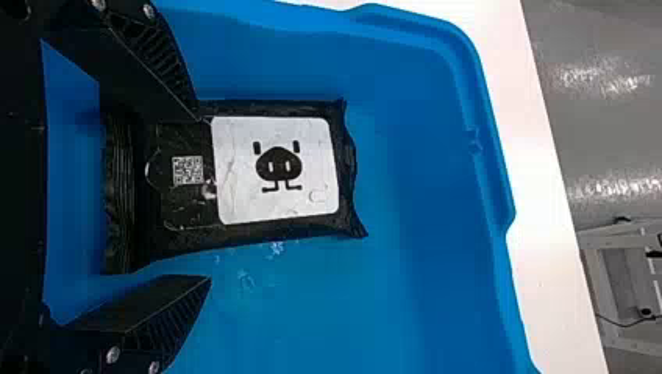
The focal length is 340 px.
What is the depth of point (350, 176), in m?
0.218
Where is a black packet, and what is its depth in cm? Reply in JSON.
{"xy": [281, 184], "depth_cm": 19.6}
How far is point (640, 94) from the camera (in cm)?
216.1
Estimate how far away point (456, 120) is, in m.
0.205
